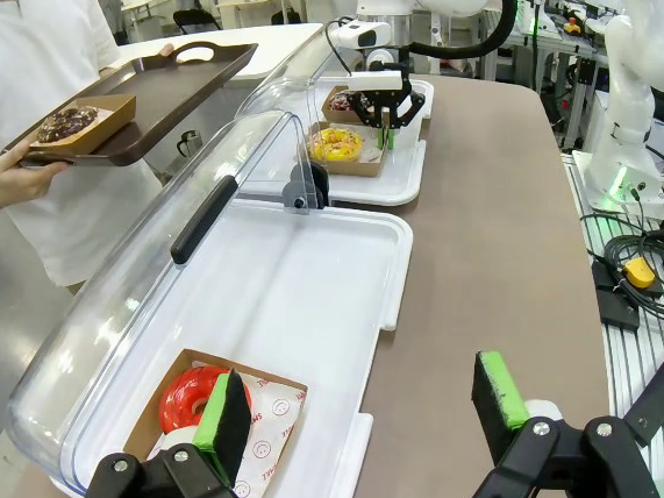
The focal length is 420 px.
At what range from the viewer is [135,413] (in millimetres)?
387

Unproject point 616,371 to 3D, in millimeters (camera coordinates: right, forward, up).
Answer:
(442, 530, -189)

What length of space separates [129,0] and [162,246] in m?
4.888

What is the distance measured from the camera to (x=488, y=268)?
51.3cm

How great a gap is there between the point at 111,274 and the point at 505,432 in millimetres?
296

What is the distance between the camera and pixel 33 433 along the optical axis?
8.17 inches

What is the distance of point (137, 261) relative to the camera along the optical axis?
0.973 ft

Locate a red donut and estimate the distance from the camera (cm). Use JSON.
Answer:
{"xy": [194, 397], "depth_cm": 36.9}

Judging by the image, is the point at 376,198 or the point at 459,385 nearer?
the point at 459,385

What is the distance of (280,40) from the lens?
1339 millimetres

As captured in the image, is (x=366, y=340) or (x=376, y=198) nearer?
(x=366, y=340)

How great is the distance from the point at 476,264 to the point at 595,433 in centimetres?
45.3

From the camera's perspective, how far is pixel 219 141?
41.0 cm

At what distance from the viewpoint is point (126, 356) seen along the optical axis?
24.4 centimetres

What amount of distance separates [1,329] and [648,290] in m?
2.397

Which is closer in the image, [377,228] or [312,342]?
[312,342]

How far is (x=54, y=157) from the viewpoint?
1.391 ft

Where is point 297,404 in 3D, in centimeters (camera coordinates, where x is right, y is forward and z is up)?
(-3.3, 38.5, -14.9)
